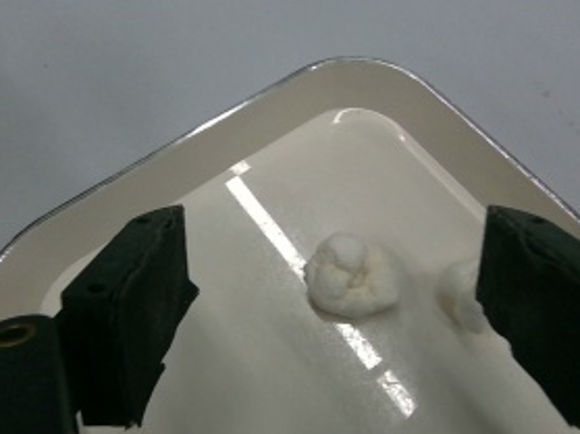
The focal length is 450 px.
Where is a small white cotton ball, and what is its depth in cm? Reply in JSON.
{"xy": [352, 270], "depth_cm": 12.2}
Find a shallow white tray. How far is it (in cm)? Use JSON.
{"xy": [348, 152], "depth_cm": 15.5}
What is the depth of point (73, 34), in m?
0.193
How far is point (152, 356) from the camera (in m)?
0.076
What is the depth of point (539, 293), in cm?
7.4
